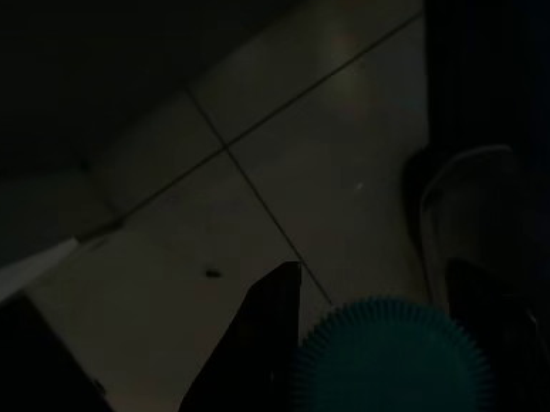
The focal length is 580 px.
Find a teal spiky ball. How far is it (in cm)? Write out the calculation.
Location: (392, 382)
Edge pixels: (292, 411), (489, 411)
Size in the image = 489 − 292 = 197 px
Actual size ≈ 2.6 cm
Depth = focal length × actual size ÷ size in the image = 580 × 2.6 ÷ 197 = 7.7 cm
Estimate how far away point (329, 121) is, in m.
0.62
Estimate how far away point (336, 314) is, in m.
0.08
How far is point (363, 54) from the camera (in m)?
0.61
